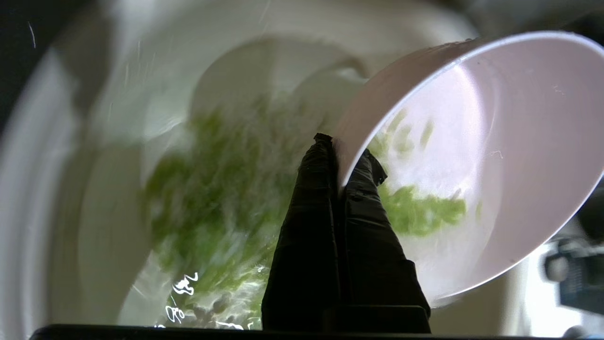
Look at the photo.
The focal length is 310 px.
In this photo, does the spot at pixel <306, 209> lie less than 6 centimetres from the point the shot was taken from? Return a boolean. False
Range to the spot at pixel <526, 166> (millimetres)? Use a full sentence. The spot at pixel <526, 166> appears at a camera distance of 171 millimetres.
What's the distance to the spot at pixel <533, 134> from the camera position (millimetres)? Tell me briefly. The depth of the spot at pixel <533, 134> is 163 millimetres.
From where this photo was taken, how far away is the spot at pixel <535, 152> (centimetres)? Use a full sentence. Seen from the camera, the spot at pixel <535, 152> lies at a depth of 16.7 centimetres.
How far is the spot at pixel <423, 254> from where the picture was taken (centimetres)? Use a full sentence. From the lens, the spot at pixel <423, 254> is about 18.4 centimetres away.
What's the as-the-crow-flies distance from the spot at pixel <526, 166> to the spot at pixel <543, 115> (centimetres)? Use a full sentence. In the real scene, the spot at pixel <526, 166> and the spot at pixel <543, 115> are separated by 3.0 centimetres, point to point.
